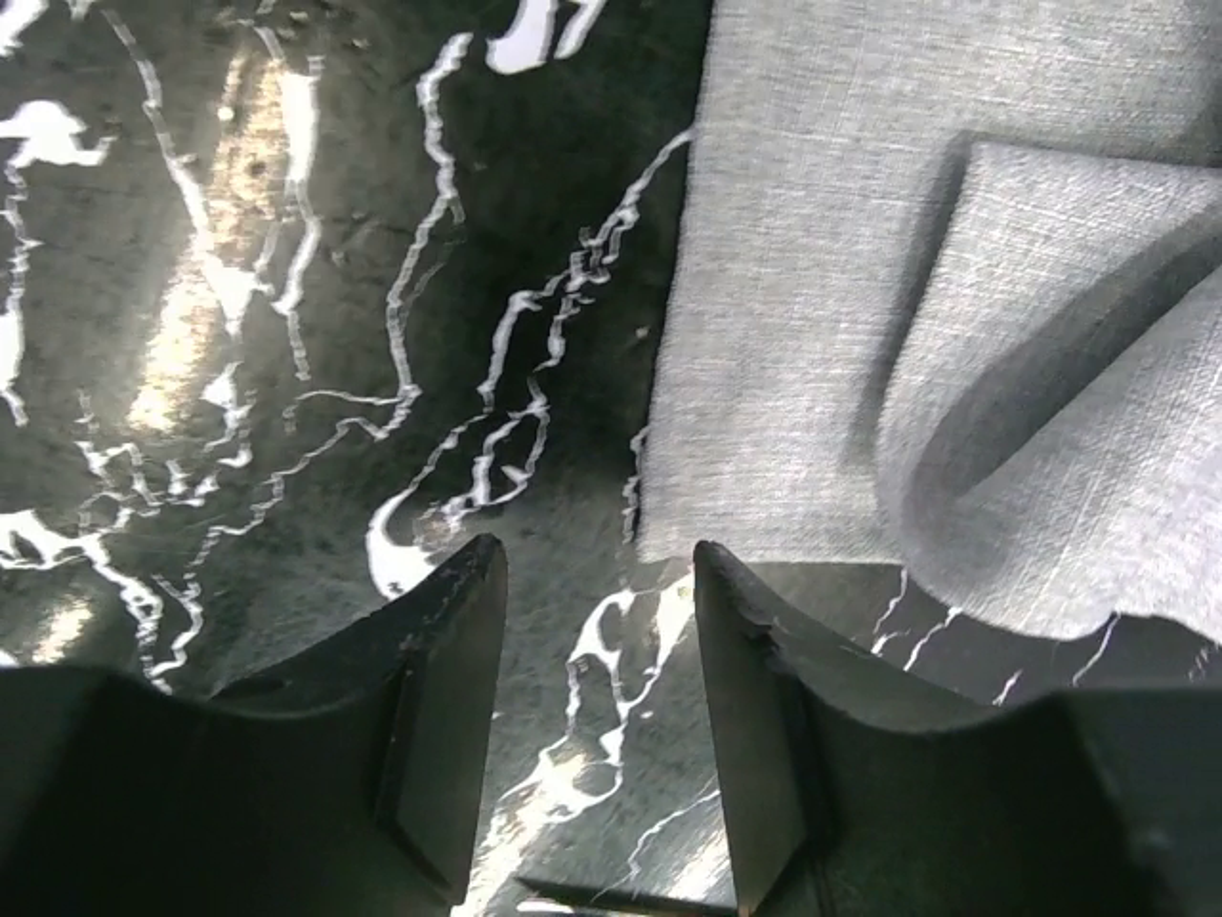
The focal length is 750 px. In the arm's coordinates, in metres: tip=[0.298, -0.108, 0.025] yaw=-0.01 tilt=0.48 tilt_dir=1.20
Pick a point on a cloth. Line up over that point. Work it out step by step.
Cloth: pixel (1012, 144)
Where the gripper would land: (590, 519)
Error right in the image ~ 0.084 m
Error up in the image ~ 0.078 m
Image right, in the arm's axes = (cos(yaw), sin(yaw)) = (cos(-0.01), sin(-0.01)) = (1.000, -0.010)
Image up, in the arm's axes = (-sin(yaw), cos(yaw)) = (0.010, 1.000)
Move = error right * image right + error up * image up = 0.084 * (1.000, -0.010) + 0.078 * (0.010, 1.000) = (0.085, 0.077) m
Goal = tip + move = (0.298, -0.108) + (0.085, 0.077) = (0.383, -0.031) m
Distance to move = sqrt(0.085**2 + 0.077**2) = 0.115 m
Lined up already (within 0.02 m)? 0.115 >= 0.02, so no
